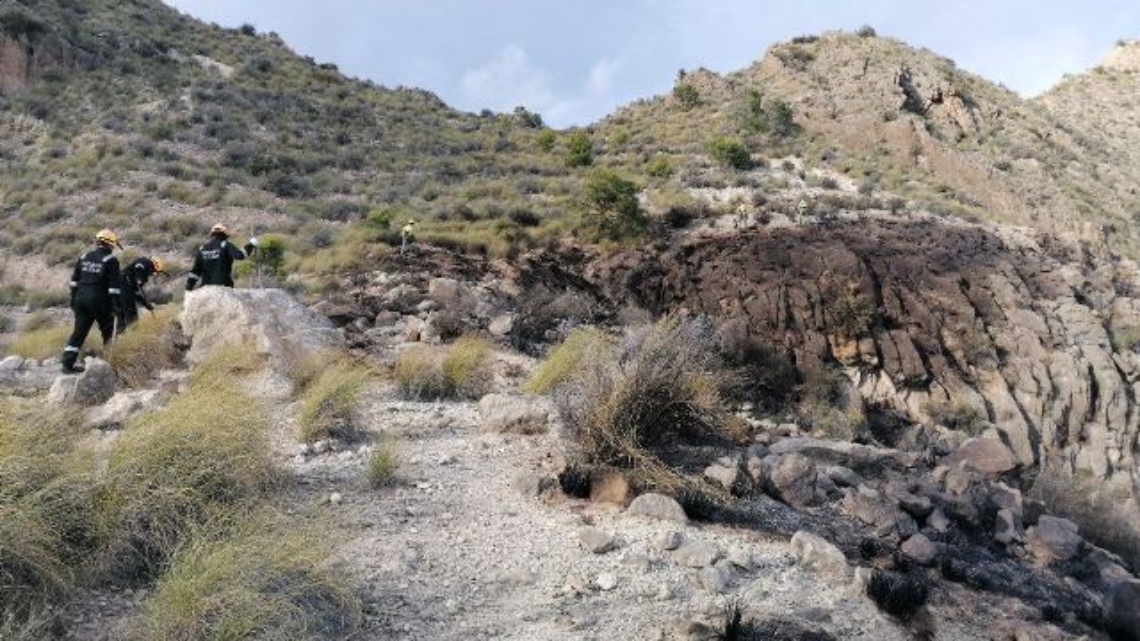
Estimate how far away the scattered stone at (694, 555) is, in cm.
585.2
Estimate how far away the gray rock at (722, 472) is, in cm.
729.7
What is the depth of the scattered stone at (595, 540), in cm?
590.6
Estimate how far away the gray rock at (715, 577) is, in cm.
560.2
